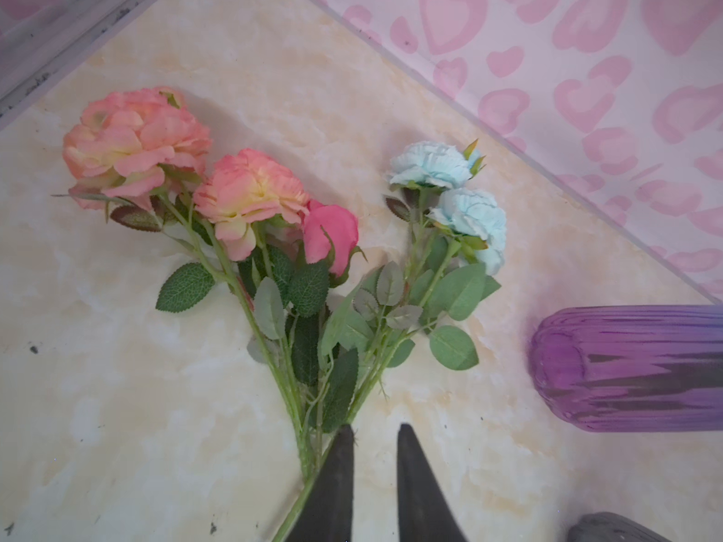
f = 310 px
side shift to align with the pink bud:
Left: 1.1in
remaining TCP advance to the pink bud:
5.8in
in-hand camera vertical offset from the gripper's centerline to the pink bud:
Up: 0.4in
